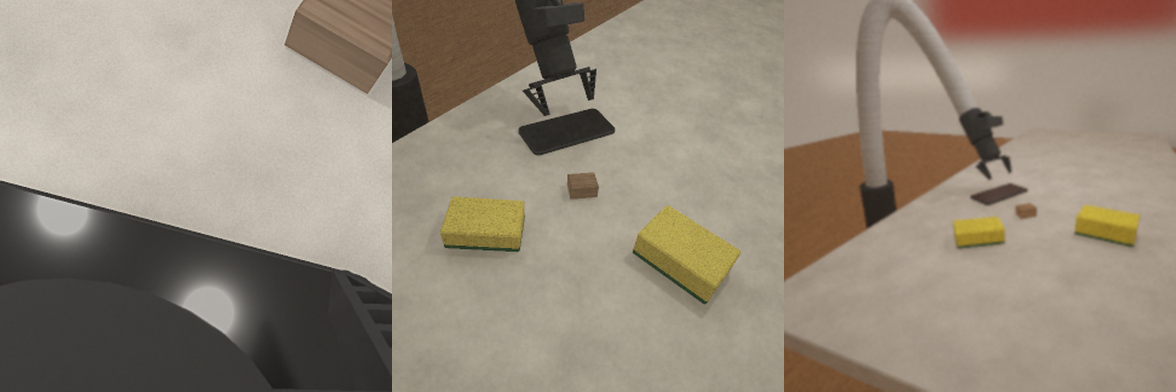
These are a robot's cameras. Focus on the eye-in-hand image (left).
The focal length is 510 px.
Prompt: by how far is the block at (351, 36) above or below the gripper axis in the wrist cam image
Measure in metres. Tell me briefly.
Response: Estimate: 0.057 m up.

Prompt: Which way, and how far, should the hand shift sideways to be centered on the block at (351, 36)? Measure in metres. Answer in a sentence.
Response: It comes to 0.065 m to the right.

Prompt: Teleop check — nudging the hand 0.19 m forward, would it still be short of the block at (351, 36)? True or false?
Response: false

